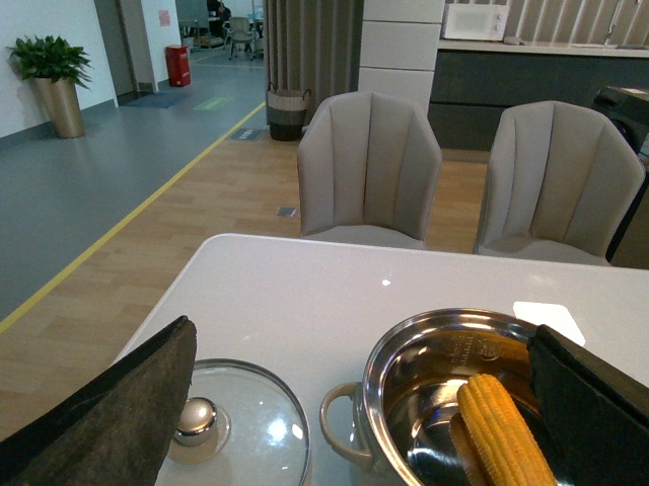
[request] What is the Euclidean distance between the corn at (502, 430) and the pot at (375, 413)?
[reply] 10.5cm.
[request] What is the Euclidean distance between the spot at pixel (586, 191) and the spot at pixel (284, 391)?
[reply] 129.0cm.
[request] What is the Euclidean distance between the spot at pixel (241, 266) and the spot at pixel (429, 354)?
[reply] 43.6cm.
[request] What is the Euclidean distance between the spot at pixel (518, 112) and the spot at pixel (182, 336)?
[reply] 146.9cm.
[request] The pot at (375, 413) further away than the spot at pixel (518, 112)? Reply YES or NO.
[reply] NO.
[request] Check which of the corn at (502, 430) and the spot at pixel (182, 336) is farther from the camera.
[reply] The corn at (502, 430).
